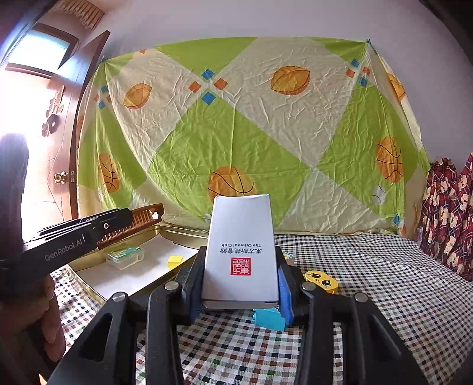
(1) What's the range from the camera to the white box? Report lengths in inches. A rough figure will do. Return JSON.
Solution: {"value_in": 4}
